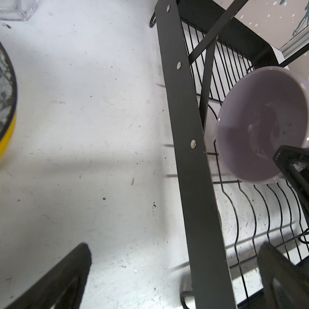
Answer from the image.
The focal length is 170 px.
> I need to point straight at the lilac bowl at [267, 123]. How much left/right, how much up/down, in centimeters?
right: 12.0 and up: 1.9
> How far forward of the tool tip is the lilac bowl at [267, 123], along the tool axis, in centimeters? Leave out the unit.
14.5
